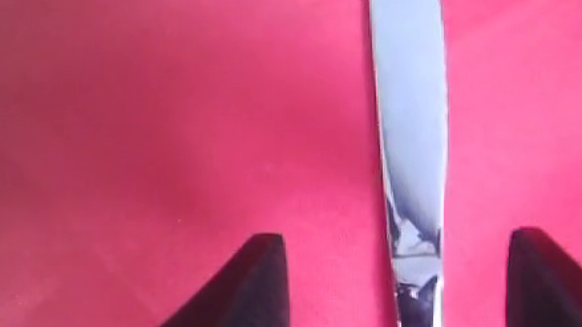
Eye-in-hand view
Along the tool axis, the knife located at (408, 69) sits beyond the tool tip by 4.8 cm.
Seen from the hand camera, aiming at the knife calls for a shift up.
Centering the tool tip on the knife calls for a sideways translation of 0.4 cm to the right.
